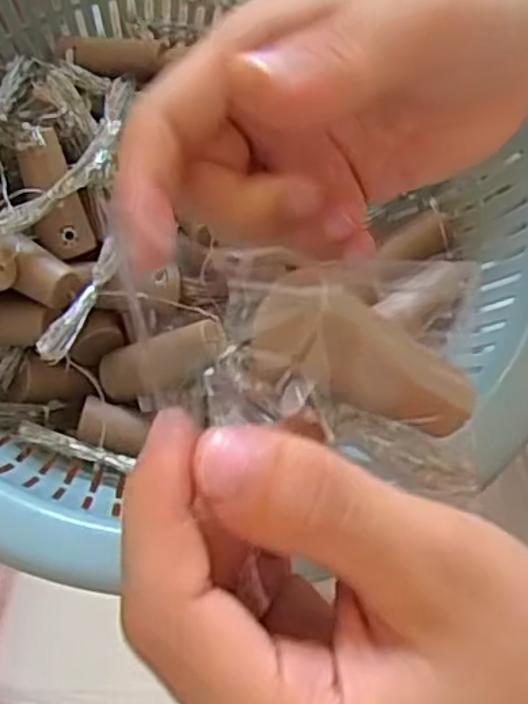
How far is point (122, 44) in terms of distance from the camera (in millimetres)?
329

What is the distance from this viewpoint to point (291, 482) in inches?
5.51

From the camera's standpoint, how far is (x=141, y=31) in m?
0.351

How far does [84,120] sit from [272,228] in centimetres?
14.9

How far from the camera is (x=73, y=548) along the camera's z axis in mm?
227

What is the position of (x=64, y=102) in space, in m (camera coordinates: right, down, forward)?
(-0.080, -0.100, 0.299)

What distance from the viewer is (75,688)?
13.09 inches

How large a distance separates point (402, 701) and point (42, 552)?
119 millimetres

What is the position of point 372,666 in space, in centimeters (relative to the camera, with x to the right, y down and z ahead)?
(1.8, 5.3, 14.2)

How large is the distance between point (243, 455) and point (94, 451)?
15.5cm

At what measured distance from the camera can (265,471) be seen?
0.141 metres

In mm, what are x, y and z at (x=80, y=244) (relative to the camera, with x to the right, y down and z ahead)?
(-71, -41, 294)

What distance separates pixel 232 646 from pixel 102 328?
184mm

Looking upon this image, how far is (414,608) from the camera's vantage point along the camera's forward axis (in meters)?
0.145

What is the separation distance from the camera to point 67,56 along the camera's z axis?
0.328 meters

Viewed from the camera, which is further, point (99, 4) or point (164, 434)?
point (99, 4)

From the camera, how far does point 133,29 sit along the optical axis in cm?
35.0

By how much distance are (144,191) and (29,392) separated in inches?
6.01

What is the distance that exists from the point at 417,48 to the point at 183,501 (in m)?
0.101
